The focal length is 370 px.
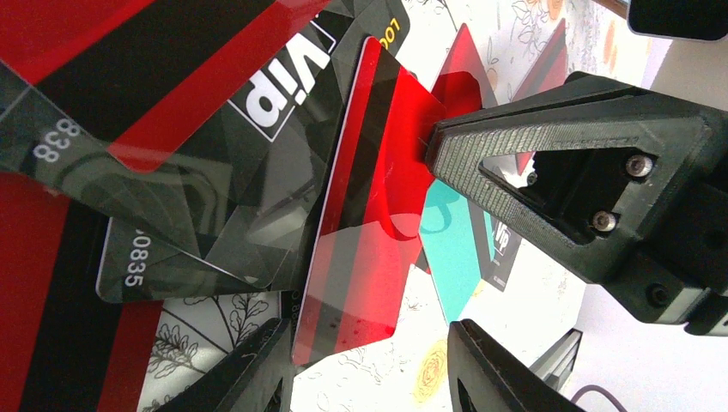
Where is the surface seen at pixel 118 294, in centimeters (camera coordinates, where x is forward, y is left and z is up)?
(6.4, 4.3, -1.6)

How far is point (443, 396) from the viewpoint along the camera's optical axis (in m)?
0.204

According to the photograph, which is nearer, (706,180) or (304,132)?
(304,132)

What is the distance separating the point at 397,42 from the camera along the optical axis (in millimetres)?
107

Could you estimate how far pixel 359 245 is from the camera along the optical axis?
0.112m

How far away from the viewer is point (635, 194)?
0.389 ft

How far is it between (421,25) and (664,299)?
11.6cm

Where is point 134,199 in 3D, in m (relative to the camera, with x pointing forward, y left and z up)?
(0.061, 0.038, 0.001)

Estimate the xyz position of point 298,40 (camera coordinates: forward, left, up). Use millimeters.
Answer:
(80, 15, 35)

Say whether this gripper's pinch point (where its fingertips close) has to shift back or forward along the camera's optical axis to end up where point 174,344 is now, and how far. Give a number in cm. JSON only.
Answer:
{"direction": "back", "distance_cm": 1.9}

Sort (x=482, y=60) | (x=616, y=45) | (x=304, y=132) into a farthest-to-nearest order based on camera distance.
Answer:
(x=616, y=45), (x=482, y=60), (x=304, y=132)

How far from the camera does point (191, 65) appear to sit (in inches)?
2.50

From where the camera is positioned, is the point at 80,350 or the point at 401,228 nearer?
the point at 80,350

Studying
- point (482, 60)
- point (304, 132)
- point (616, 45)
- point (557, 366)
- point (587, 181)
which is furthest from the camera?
point (557, 366)

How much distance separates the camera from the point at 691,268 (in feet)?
0.382

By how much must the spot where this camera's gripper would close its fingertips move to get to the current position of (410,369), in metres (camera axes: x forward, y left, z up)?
(0.070, -0.018, -0.039)

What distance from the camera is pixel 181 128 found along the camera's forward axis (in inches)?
2.54

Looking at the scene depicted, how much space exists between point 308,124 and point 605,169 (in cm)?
10.3

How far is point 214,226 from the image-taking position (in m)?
0.074

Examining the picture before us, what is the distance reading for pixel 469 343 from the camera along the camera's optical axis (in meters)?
0.076

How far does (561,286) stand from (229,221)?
1.413ft

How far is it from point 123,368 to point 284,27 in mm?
73

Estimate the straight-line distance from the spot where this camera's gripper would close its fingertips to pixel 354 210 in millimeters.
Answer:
35

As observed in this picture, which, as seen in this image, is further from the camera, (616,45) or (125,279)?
(616,45)

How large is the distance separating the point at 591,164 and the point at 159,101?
13.4cm

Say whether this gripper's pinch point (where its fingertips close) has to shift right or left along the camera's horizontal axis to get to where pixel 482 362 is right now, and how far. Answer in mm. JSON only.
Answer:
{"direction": "right", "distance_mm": 20}

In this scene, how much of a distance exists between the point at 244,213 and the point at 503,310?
22.8 cm
